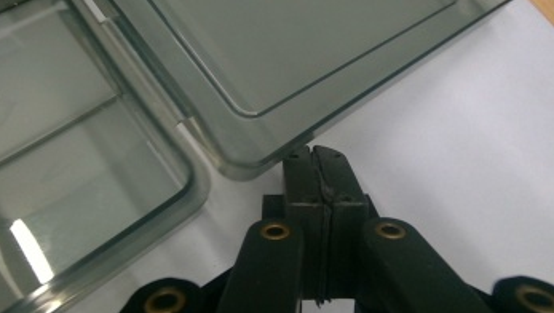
Prompt: Please compute the straight-line distance between the lid at (286,34) and the tray at (63,160).
Response: Approximately 8.3 centimeters

Prompt: the tray at (63,160) further than 20 centimeters from cam
Response: Nope

Prompt: What's the range from the camera to the lid at (286,34)?
Response: Approximately 12.3 centimeters

Prompt: Let me know the depth of pixel (404,130).
Response: Approximately 12.5 centimeters

Prompt: how far between pixel (404,130) and pixel (267,283)
Response: Approximately 8.8 centimeters

Prompt: What's the depth to pixel (267,283)?
Response: Approximately 5.8 centimeters

Prompt: distance from camera to pixel (474,198)?
Response: Approximately 12.1 centimeters

